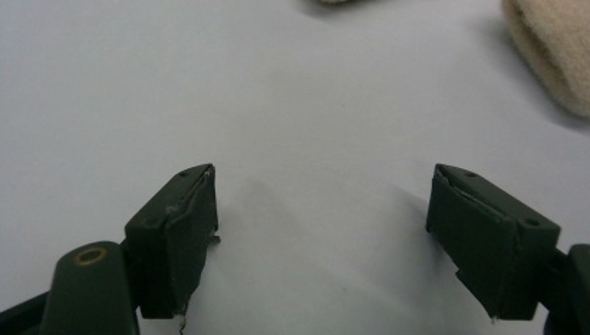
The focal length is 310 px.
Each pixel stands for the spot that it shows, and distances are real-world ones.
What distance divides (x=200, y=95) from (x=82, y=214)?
0.064 metres

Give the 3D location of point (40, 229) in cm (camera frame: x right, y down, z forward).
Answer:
(-8.7, 2.1, 10.6)

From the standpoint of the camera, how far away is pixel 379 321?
9.2 centimetres

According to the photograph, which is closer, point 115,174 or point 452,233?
point 452,233

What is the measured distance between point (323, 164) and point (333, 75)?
0.154 feet

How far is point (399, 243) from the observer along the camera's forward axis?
0.103 m

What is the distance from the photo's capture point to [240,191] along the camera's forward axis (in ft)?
0.370

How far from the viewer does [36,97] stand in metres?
0.135

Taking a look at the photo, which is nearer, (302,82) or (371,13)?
(302,82)

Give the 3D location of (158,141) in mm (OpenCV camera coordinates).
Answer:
(-54, -10, 124)

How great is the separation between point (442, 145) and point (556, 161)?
0.043 meters

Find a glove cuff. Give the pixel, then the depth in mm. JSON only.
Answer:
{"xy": [560, 52], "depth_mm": 121}

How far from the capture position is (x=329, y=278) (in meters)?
0.098

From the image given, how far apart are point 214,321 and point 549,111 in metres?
0.154

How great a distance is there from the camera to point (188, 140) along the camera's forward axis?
0.124m

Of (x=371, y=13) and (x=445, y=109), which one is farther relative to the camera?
(x=371, y=13)

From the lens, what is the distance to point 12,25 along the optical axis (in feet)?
0.525

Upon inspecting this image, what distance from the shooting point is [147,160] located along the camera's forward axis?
0.120 m
